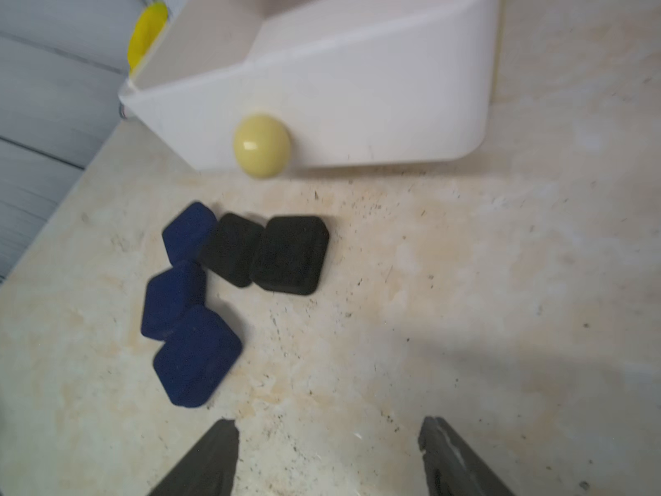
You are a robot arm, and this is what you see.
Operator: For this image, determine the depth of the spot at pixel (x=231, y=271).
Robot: 223 mm
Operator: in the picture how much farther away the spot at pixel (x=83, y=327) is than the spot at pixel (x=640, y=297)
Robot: 167 mm
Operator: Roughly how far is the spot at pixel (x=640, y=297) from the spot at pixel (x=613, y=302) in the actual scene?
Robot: 11 mm
